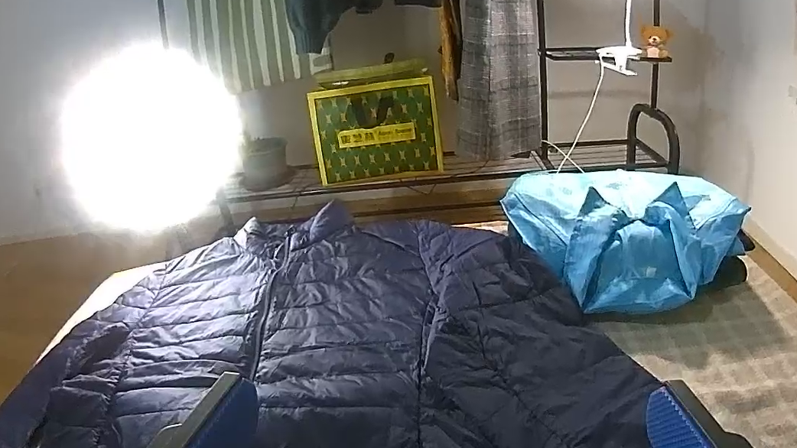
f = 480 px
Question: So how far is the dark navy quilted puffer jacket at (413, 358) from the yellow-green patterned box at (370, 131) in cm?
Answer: It comes to 84 cm.

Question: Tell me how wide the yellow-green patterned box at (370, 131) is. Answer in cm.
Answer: About 33 cm.

